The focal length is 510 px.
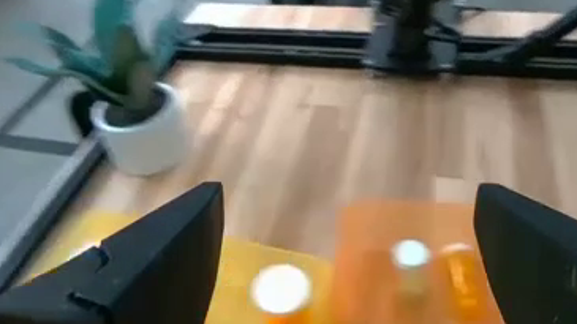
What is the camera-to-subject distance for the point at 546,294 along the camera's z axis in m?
0.08

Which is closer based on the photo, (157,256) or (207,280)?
(157,256)

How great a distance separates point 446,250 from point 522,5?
2.26m

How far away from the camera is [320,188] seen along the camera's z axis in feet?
1.97

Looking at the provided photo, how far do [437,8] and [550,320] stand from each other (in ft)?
2.40

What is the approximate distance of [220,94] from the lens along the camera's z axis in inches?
29.77

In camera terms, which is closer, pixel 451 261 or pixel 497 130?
pixel 451 261

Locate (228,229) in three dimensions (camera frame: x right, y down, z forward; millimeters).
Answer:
(-65, 73, 573)

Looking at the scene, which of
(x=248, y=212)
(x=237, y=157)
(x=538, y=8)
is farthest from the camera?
(x=538, y=8)

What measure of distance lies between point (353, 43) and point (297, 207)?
1.066 feet

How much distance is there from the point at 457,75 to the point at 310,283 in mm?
421

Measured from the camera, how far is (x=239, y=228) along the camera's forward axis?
1.880 ft

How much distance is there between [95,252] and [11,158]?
2.32 meters

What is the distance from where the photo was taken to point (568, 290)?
75mm

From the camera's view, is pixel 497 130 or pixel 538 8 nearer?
pixel 497 130

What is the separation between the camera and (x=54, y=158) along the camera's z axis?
6.853 ft

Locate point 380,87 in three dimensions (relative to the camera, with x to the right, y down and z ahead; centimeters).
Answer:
(13.2, -10.7, 72.2)

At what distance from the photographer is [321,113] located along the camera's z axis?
697 millimetres

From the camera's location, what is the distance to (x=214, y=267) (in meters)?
0.10

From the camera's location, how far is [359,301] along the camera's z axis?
489 mm

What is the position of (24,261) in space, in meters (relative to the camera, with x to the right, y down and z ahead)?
(-0.279, 0.104, 0.563)

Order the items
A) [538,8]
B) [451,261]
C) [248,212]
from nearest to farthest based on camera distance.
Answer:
[451,261], [248,212], [538,8]

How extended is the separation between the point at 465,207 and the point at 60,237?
1.429 feet
